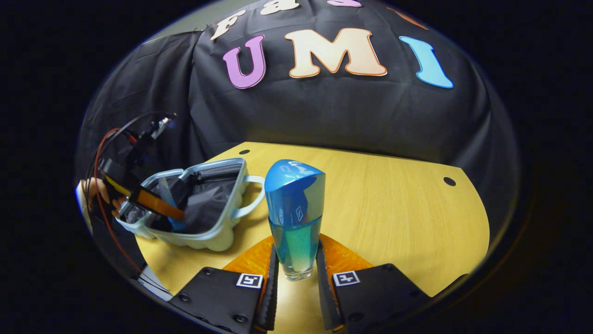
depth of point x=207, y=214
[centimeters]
30.0 centimeters

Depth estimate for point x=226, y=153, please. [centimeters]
72.3 centimeters

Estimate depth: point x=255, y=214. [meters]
0.319 meters

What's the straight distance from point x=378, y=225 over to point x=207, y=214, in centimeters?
37.9 centimeters

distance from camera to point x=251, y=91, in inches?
23.4 inches

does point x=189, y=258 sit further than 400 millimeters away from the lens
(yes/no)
no

